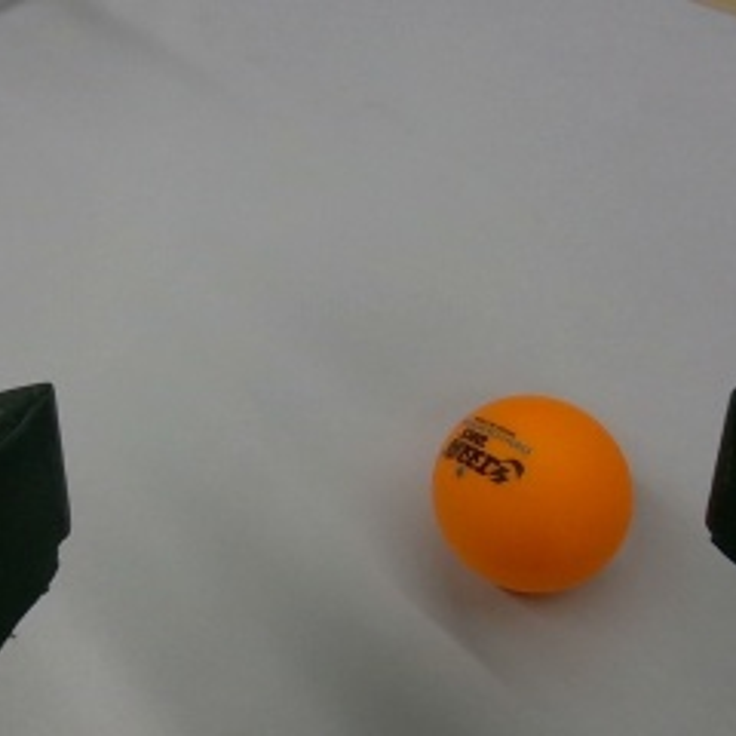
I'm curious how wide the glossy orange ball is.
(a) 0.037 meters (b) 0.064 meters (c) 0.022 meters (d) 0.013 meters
a
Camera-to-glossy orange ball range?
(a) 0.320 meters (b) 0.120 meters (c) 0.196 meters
b
